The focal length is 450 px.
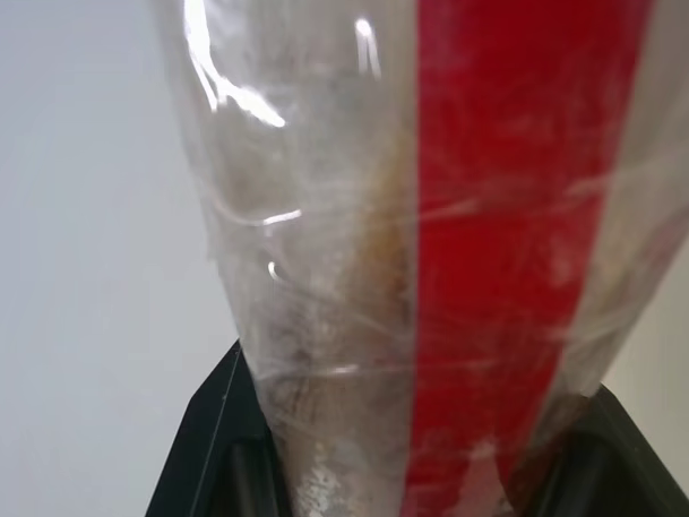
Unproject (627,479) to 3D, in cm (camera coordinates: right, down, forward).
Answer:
(4.0, 3.1, 6.2)

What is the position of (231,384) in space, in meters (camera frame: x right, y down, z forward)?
(-0.018, 0.020, 0.070)

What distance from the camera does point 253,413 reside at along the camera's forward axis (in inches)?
2.59

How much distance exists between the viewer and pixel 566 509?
66mm

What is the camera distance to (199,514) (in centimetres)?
5.6

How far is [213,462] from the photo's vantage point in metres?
0.060

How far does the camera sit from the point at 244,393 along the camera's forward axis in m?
0.068

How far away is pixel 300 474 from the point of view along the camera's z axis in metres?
0.068

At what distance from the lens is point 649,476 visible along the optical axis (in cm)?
6.1

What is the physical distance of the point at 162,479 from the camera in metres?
0.060

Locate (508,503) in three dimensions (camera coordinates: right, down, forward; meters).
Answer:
(0.026, 0.038, 0.068)

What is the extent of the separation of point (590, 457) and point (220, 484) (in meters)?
0.054

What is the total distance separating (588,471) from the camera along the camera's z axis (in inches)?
2.57
